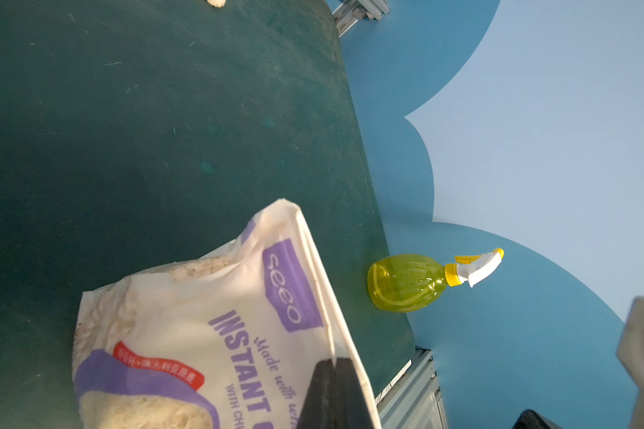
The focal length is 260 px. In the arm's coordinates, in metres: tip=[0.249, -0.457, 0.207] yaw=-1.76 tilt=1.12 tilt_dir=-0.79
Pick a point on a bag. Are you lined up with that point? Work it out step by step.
Bag: at (214, 342)
Going straight down, the gripper lands at: (159, 339)
Gap right in the picture ≈ -0.021 m (as if seen from straight overhead; perspective puts the point's pixel right of the landing spot)
Gap up in the picture ≈ 0.004 m
Picture right, in the arm's axes = (cos(yaw), sin(yaw)) = (cos(-1.76), sin(-1.76)) = (-0.188, -0.982)
Picture up, in the arm's axes = (-sin(yaw), cos(yaw)) = (0.982, -0.188)
Move = gap right * picture right + gap up * picture up = -0.021 * (-0.188, -0.982) + 0.004 * (0.982, -0.188) = (0.008, 0.020) m
Target = tip + move = (0.249, -0.457) + (0.008, 0.020) = (0.257, -0.437) m
Length of the move = sqrt(0.008^2 + 0.020^2) = 0.022 m
Lined up (within 0.02 m)? 0.022 >= 0.02, so no
